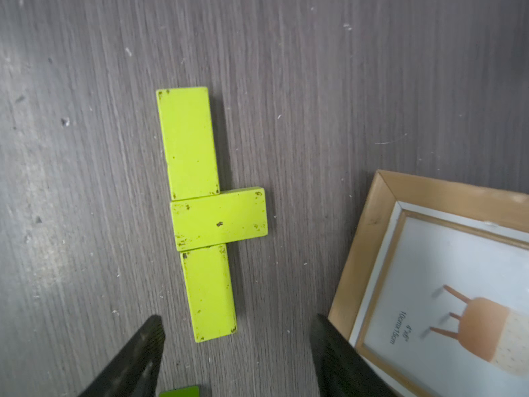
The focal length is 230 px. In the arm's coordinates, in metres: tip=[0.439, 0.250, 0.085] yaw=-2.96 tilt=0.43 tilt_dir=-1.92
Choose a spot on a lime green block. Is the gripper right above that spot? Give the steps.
Lime green block: at (184, 104)
Where the gripper would land: (225, 272)
Offset right in the image ≈ -0.024 m
Offset up in the image ≈ 0.096 m
Image right, in the arm's axes = (cos(yaw), sin(yaw)) = (cos(-2.96), sin(-2.96)) = (-0.984, -0.181)
Image up, in the arm's axes = (-sin(yaw), cos(yaw)) = (0.181, -0.984)
Move = offset right × image right + offset up × image up = -0.024 × (-0.984, -0.181) + 0.096 × (0.181, -0.984) = (0.041, -0.090) m
New position = tip + move = (0.439, 0.250) + (0.041, -0.090) = (0.480, 0.160) m
Length of the move = √(0.041² + (-0.090)²) = 0.099 m
Lined up (within 0.02 m)? 0.099 ≥ 0.02, so no
